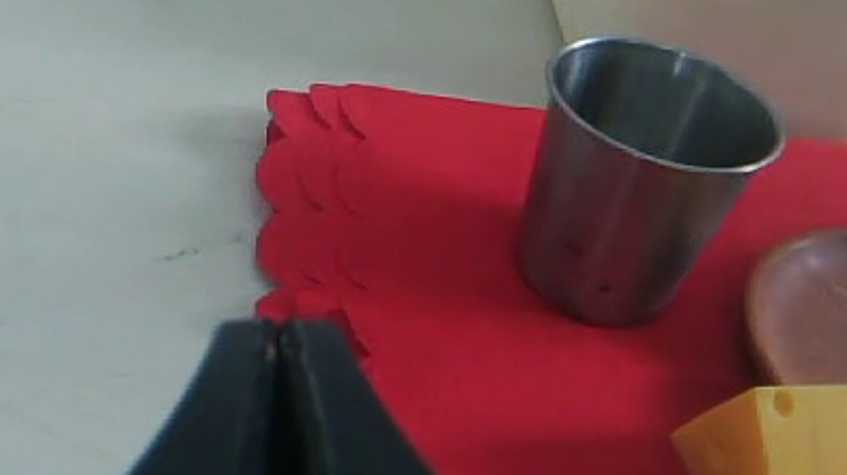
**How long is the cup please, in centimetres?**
9.7

